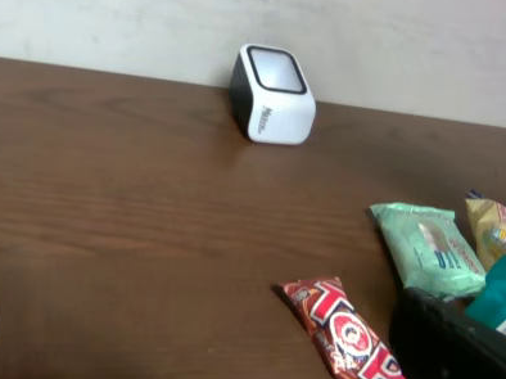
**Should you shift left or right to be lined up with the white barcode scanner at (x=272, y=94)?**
Right

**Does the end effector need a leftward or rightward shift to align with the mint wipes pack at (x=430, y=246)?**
Right

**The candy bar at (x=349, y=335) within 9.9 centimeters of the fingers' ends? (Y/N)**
N

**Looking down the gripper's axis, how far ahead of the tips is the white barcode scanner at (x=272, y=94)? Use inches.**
16.3 inches

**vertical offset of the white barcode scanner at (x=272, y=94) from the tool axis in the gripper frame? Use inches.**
Down 2.9 inches

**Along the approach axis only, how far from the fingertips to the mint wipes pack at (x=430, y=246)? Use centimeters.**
22.3 centimeters

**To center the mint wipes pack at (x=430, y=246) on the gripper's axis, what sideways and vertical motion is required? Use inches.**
Right 8.3 inches and down 6.0 inches

